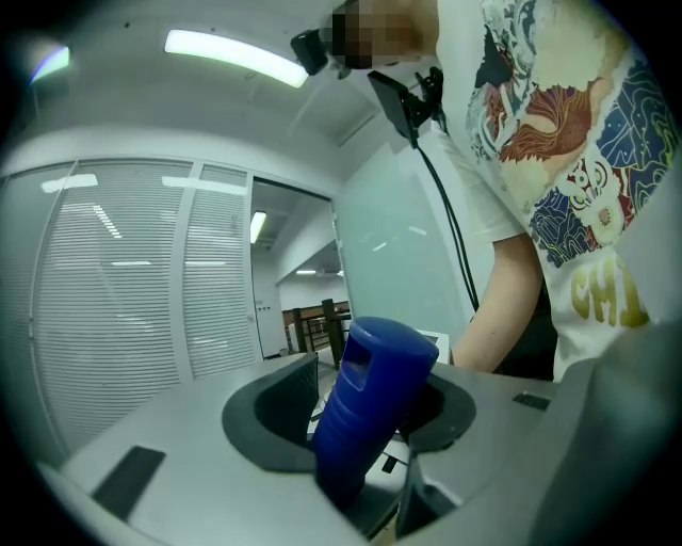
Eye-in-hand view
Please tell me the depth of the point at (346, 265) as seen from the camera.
1.87m.
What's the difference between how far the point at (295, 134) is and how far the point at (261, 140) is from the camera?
0.39m.
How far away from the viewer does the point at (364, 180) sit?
1.66m.
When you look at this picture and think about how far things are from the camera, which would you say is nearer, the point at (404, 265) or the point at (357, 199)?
The point at (404, 265).
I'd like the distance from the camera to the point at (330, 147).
2.30m.
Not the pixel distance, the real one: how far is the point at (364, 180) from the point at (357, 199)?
0.23m.
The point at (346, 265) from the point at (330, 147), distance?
2.08m.
